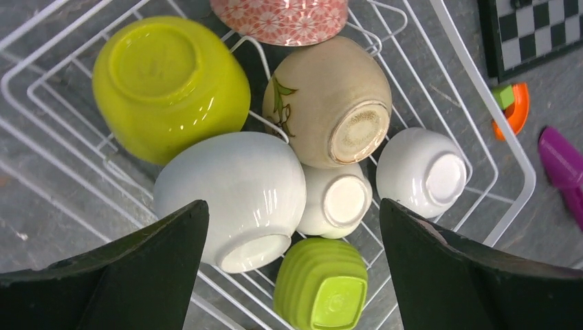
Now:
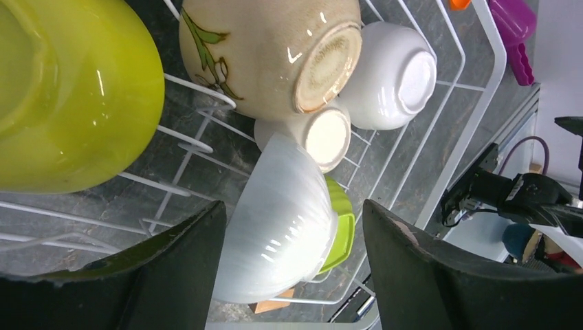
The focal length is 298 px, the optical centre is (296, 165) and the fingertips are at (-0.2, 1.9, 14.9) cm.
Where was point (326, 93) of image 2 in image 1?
[357, 153]
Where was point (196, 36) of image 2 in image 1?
[276, 90]
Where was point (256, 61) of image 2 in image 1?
[309, 110]
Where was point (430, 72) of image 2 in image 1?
[460, 174]
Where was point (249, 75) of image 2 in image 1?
[302, 119]
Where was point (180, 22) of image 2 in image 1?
[269, 81]
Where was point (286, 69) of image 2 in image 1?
[328, 119]
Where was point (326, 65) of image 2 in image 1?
[359, 130]
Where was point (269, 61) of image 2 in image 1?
[317, 111]
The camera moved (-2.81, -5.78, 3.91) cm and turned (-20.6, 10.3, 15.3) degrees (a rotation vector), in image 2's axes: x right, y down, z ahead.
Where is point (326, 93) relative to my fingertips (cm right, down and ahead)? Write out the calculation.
Match in image 1: (357, 153)
Lens distortion: small
With the camera's turn undone = (357, 153) rotated by (20.6, -10.3, -15.3) degrees = (285, 31)
Disparity in y = 31 - 93 = -62 px
Pixels from centre = 31 - 165 = -134 px
Depth = (focal length * move down - pixels from centre * move ahead) / disparity = (298 * (-5.78) - (-134) * 3.91) / (-62) = (-1722.44 - (-523.94)) / (-62) = -1198.5 / (-62) = 19.3 cm
Right of the camera = (x - centre x) * depth / focal length = (326 - 296) * 19.3 / 298 = 1.9 cm
Down from the camera = (y - centre y) * depth / focal length = (93 - 165) * 19.3 / 298 = -4.7 cm
Offset = (right, down, depth) - fingertips = (1.9, -4.7, 19.3) - (-0.2, 1.9, 14.9) = (2.1, -6.6, 4.4) cm
Between the fingers? no
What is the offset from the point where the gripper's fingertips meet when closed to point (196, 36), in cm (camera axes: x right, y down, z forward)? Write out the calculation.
Match in image 1: (276, 90)
Lens distortion: small
With the camera's turn undone = (276, 90) rotated by (20.6, -10.3, -15.3) degrees = (172, -28)
Disparity in y = -28 - 36 = -64 px
Pixels from centre = -28 - 165 = -193 px
Depth = (focal length * move down - pixels from centre * move ahead) / disparity = (298 * (-5.78) - (-193) * 3.91) / (-64) = (-1722.44 - (-754.63)) / (-64) = -967.81 / (-64) = 15.1 cm
Right of the camera = (x - centre x) * depth / focal length = (196 - 296) * 15.1 / 298 = -5.1 cm
Down from the camera = (y - centre y) * depth / focal length = (36 - 165) * 15.1 / 298 = -6.5 cm
Offset = (right, down, depth) - fingertips = (-5.1, -6.5, 15.1) - (-0.2, 1.9, 14.9) = (-4.9, -8.4, 0.2) cm
Between the fingers? no
